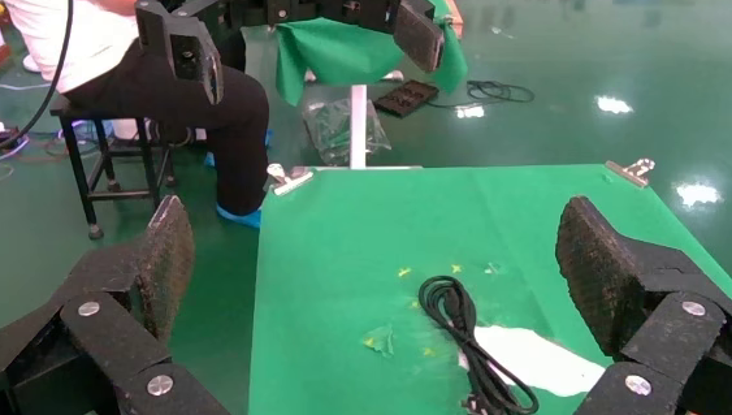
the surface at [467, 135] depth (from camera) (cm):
225.3
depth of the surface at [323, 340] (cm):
63.4
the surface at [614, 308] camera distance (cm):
12.2
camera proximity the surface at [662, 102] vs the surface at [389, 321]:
surface at [389, 321]
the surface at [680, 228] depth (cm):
80.9
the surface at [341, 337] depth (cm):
63.7
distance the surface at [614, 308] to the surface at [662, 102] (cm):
269.4
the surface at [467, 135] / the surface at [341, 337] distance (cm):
172.4
